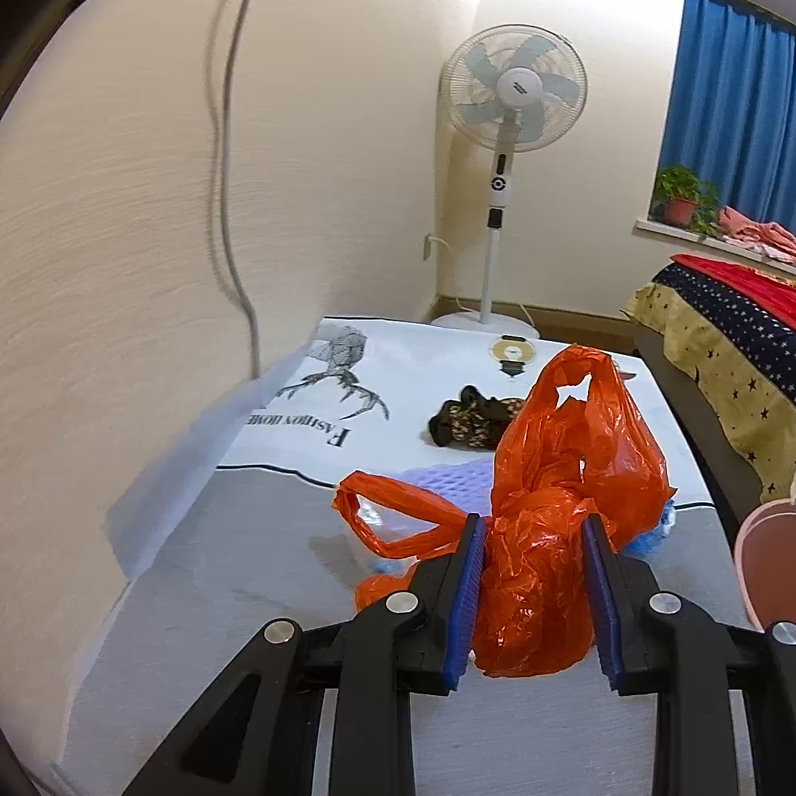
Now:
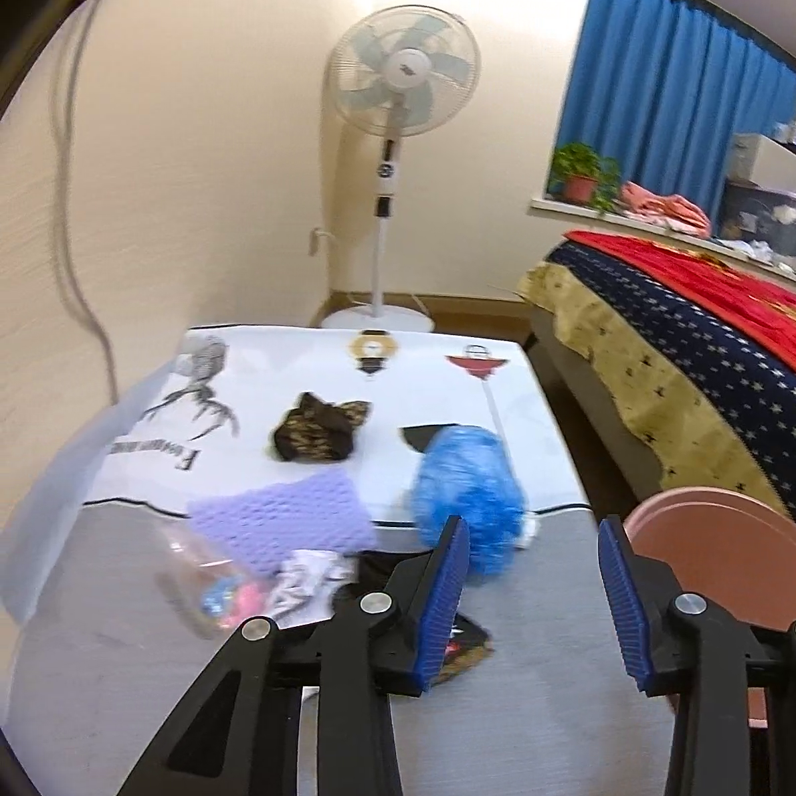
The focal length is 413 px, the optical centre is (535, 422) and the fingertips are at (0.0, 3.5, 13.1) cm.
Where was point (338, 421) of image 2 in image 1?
[500, 413]
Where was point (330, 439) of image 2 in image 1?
[488, 429]
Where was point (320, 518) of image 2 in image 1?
[485, 497]
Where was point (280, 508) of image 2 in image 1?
[447, 486]
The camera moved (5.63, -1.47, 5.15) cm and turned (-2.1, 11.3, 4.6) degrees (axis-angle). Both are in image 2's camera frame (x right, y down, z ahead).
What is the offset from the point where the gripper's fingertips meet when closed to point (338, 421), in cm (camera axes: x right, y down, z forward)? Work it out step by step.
Match in image 1: (500, 413)
Lens distortion: too large to triangulate
Estimated depth: about 31.7 cm
Right of the camera: about -16.4 cm
Down from the camera: about -0.1 cm
Offset = (right, down, depth) - fingertips = (-16.4, -0.1, 31.7) - (0.0, 3.5, 13.1) = (-16.4, -3.6, 18.6) cm
Between the fingers? no
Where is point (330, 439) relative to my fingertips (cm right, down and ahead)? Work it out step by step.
Match in image 1: (488, 429)
Lens distortion: too large to triangulate
Estimated depth: about 31.7 cm
Right of the camera: about -17.2 cm
Down from the camera: about 1.4 cm
Offset = (right, down, depth) - fingertips = (-17.2, 1.4, 31.7) - (0.0, 3.5, 13.1) = (-17.2, -2.1, 18.6) cm
Between the fingers? no
